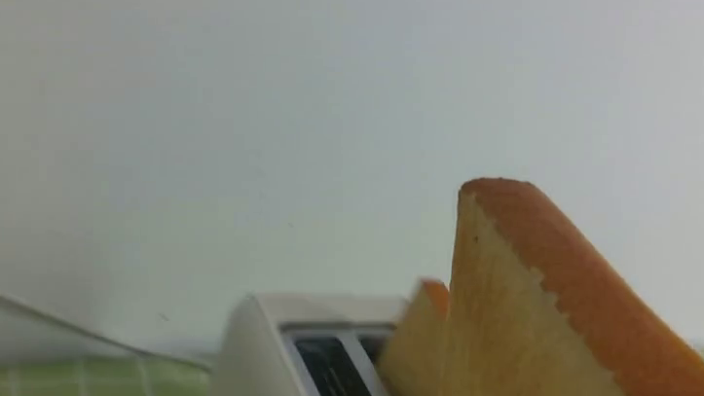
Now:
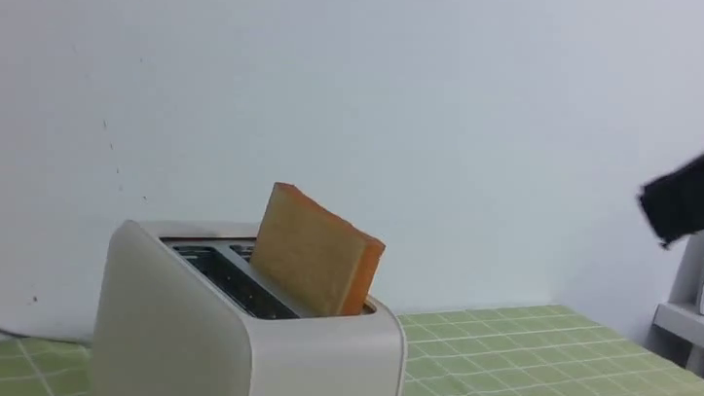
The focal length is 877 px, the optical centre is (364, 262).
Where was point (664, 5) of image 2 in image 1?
out of view
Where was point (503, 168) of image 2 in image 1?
[700, 198]
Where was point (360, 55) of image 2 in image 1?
[545, 70]
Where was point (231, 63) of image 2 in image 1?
[391, 77]
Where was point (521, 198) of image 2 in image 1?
out of view
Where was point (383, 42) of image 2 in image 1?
[575, 55]
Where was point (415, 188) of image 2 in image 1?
[589, 216]
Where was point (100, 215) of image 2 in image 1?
[232, 233]
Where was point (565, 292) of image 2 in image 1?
out of view
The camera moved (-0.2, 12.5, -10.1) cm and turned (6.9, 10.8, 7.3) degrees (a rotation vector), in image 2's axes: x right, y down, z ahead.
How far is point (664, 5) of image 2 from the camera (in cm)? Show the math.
Match in image 1: out of view, so can't triangulate
Depth ~ 107.4 cm
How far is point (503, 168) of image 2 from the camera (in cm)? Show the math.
Match in image 1: (700, 198)
Lens distortion: small
With the camera's turn undone = (700, 198) rotated by (-6.9, -10.8, -7.3) degrees = (517, 275)
Shift in y = 275 - 168 = 107 px
Pixels from centre = 275 - 262 = 13 px
Depth = (focal length * move down - pixels from centre * move ahead) / shift = (877 * 12.5 - 13 * (-10.1)) / 107 = (10962.5 - (-131.3)) / 107 = 11093.8 / 107 = 103.7 cm
